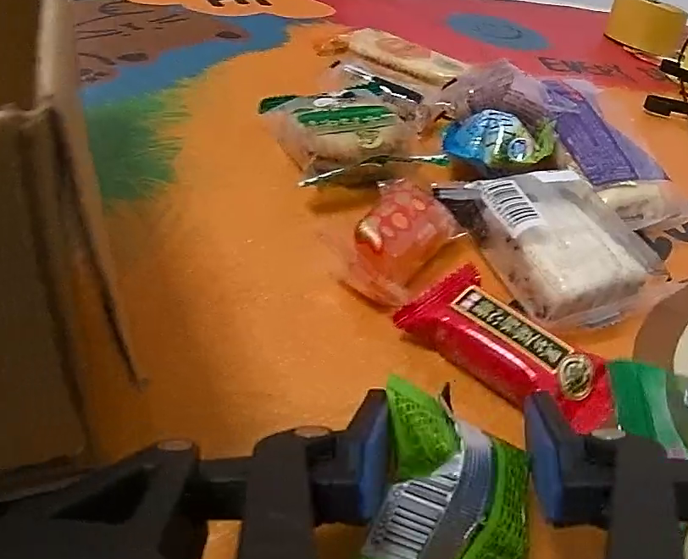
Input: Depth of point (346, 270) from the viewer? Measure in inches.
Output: roughly 9 in
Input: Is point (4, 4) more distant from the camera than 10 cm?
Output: yes
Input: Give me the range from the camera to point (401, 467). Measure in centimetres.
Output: roughly 13 cm
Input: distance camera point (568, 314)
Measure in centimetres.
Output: roughly 20 cm
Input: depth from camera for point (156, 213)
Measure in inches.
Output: roughly 9 in
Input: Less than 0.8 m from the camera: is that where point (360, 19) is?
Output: yes
